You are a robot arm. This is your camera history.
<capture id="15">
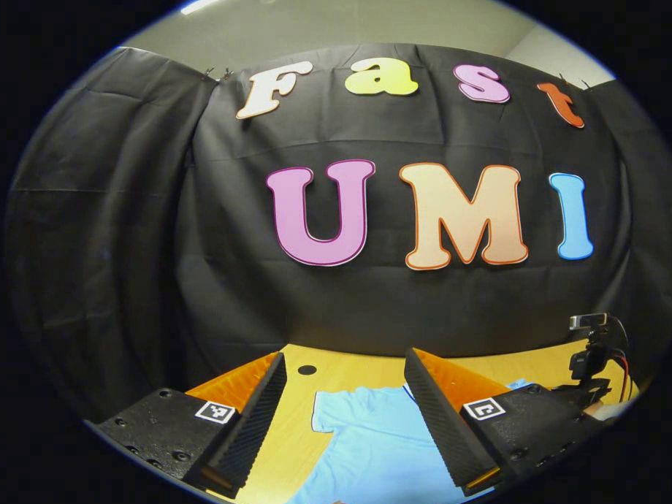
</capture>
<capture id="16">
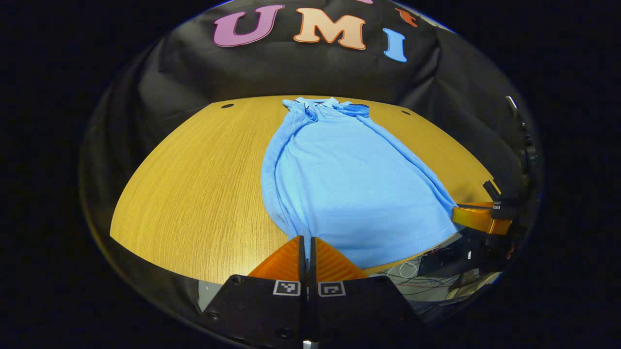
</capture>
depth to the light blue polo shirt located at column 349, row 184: 216 mm
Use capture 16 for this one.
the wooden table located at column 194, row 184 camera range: 195 mm
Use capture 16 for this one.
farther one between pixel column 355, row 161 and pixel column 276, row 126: pixel column 276, row 126
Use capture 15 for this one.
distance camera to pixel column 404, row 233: 540 mm
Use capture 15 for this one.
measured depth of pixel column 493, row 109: 442 mm
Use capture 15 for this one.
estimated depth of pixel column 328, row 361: 614 mm
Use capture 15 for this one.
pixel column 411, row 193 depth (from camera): 527 mm
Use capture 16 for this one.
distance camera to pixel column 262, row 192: 196 mm
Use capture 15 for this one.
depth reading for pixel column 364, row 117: 550 mm
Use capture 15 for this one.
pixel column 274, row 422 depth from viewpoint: 352 mm
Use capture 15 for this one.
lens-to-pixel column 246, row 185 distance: 671 mm
